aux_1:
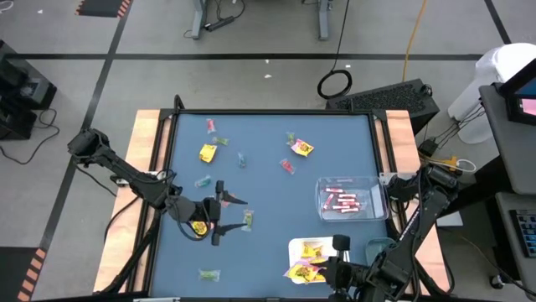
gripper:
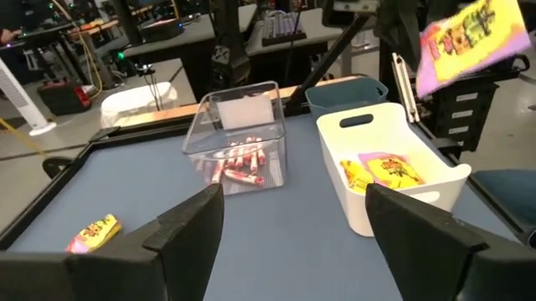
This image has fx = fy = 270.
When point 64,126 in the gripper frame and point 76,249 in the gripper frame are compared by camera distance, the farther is point 64,126 in the gripper frame.
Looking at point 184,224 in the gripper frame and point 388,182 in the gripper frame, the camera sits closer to point 184,224 in the gripper frame.
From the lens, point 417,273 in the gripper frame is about 0.075 m away.
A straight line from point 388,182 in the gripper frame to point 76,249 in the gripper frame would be 0.458 m long.
